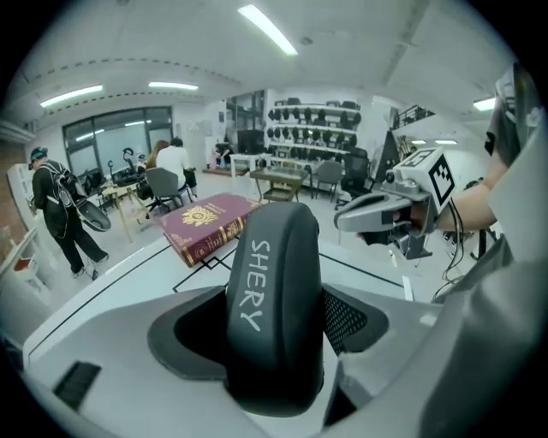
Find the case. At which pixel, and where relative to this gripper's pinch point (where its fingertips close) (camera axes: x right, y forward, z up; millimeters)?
(275, 282), offset (-7, -34, 14)

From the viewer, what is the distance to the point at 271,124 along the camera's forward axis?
2.672 metres

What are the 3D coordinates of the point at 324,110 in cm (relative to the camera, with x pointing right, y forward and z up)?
(103.6, 204.4, 219.3)

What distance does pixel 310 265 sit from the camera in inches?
3.21

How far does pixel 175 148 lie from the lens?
143.5cm

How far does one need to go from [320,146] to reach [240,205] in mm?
2837

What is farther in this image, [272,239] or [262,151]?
[262,151]

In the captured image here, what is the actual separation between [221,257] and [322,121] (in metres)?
3.094

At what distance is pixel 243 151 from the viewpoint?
2.449 meters

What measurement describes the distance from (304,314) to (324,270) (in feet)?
0.539

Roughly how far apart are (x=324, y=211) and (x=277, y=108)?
252.6 cm

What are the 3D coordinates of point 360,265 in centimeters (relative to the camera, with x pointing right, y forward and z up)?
(17.9, 22.9, -9.6)

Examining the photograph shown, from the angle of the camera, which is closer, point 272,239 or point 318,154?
point 272,239

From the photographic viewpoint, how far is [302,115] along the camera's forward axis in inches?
91.33

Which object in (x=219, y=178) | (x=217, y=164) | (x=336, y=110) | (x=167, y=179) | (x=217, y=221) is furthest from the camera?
(x=217, y=164)

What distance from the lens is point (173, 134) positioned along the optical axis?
3492mm

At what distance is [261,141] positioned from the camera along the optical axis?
2484 millimetres

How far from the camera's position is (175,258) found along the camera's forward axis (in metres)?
0.220
